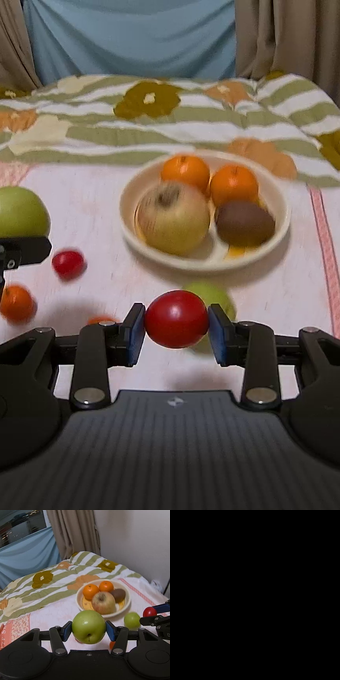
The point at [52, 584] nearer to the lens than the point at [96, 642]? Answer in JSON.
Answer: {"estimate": false}
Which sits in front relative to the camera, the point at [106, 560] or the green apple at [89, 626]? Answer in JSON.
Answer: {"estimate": "green apple at [89, 626]"}
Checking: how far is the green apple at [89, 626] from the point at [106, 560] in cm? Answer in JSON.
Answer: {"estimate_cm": 101.7}
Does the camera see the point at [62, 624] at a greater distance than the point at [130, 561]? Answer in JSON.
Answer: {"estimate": false}
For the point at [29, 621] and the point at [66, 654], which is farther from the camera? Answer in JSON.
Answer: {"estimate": "point at [29, 621]"}
